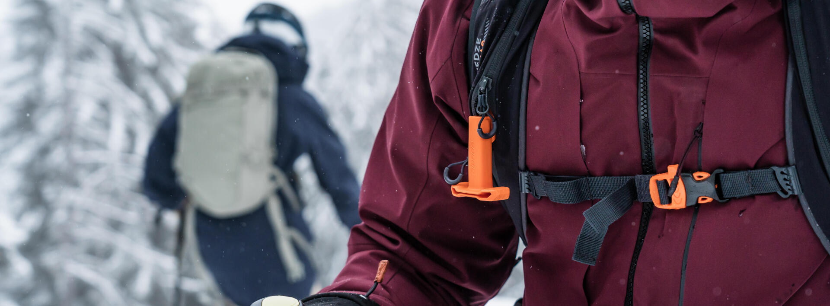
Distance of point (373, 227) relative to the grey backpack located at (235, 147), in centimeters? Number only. 119.6
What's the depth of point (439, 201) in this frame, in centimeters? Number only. 90.0
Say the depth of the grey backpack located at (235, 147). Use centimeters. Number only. 201.8
